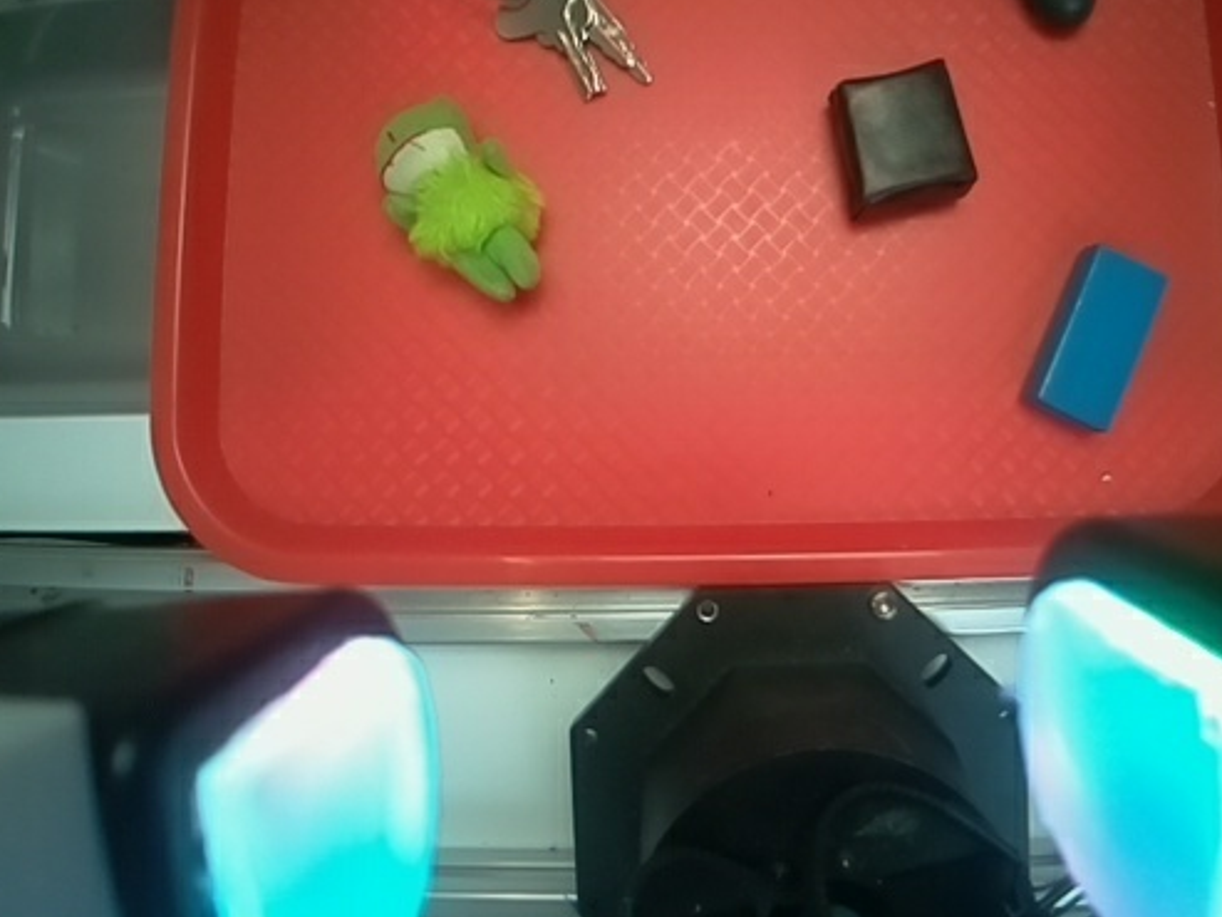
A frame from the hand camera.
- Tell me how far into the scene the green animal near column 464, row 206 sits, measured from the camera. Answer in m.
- The camera is 0.261 m from the green animal near column 464, row 206.
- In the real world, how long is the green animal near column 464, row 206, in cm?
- My estimate is 7.3 cm.
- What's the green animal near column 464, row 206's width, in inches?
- roughly 1.6 in
